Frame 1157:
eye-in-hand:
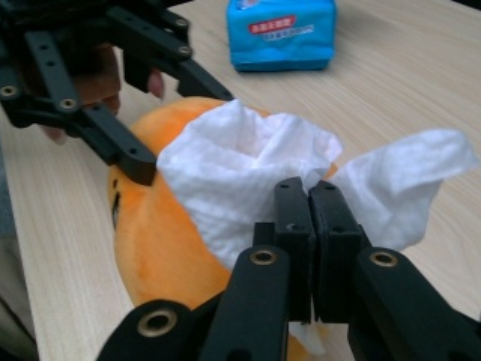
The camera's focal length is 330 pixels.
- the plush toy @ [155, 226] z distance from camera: 12.5 cm
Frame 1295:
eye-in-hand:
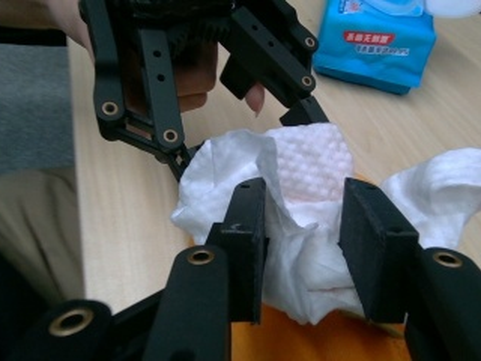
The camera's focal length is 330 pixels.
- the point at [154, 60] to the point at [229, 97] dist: 18.9 cm
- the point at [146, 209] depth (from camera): 23.6 cm
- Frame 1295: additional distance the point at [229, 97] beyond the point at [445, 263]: 25.7 cm
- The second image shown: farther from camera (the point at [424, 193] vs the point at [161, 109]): the point at [161, 109]
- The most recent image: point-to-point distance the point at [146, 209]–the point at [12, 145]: 114.8 cm
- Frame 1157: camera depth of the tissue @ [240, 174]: 10.1 cm
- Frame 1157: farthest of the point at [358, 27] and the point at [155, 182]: the point at [358, 27]
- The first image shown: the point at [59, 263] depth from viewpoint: 23.1 cm
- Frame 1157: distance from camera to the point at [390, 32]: 40.7 cm
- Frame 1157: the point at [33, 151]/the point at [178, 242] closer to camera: the point at [178, 242]
